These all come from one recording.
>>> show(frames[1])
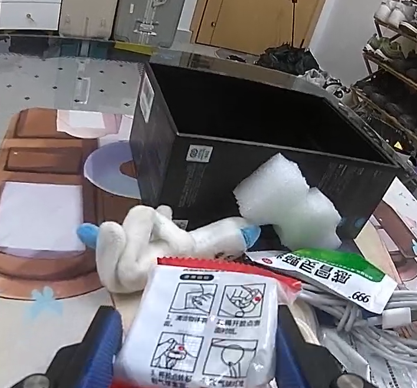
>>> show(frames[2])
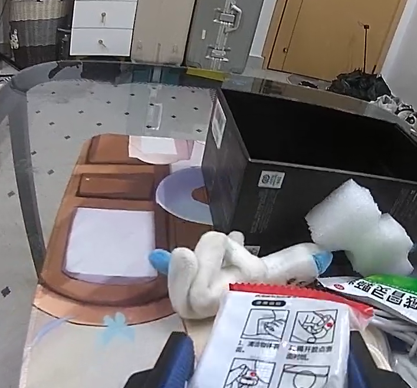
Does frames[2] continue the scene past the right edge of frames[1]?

no

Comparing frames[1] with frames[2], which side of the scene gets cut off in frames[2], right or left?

right

